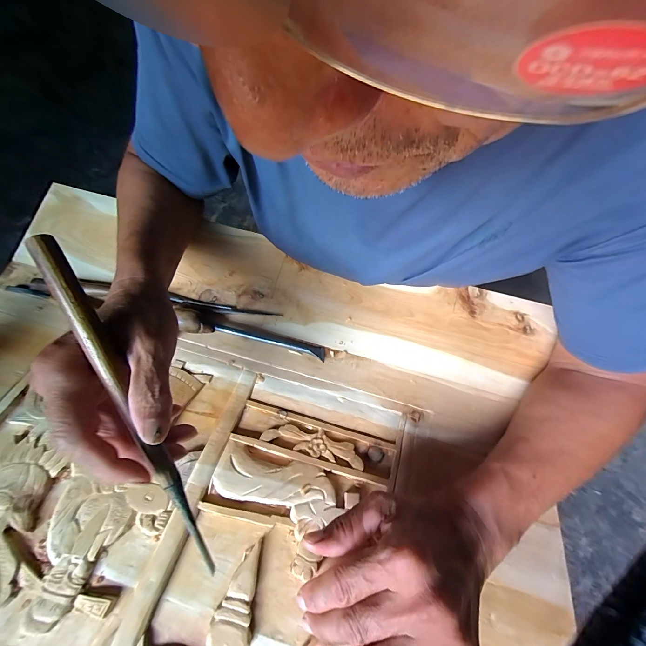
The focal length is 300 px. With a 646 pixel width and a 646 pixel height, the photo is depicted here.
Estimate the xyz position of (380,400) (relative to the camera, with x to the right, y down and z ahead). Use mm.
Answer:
(67, 89, 344)

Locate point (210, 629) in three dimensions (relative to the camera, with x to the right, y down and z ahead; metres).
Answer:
(-0.084, 0.227, 0.222)

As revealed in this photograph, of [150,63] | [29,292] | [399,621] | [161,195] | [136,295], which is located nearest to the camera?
[399,621]

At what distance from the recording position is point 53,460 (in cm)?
27.3

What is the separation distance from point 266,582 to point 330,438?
0.416ft

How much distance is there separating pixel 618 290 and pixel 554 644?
0.280 meters

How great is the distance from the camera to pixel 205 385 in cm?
33.8

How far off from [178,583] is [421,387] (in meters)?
0.290

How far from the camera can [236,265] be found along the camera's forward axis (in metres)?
0.399

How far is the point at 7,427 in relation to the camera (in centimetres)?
29.1

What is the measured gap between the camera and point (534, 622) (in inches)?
9.30

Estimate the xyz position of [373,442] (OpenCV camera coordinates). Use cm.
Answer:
(5.4, 12.7, 31.7)

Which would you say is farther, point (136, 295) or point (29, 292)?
point (29, 292)

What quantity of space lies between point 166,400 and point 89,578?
0.181 meters

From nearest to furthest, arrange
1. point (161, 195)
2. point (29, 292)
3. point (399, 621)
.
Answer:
point (399, 621) < point (161, 195) < point (29, 292)

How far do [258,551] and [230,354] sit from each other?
0.647 ft

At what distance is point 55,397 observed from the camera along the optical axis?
0.166 metres

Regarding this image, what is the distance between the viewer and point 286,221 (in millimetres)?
323

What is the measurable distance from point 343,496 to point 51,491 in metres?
0.260

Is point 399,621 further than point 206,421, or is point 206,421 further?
point 206,421

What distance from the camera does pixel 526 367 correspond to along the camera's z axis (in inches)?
14.12

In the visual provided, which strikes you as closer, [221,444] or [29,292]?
[221,444]

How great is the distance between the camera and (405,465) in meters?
0.304
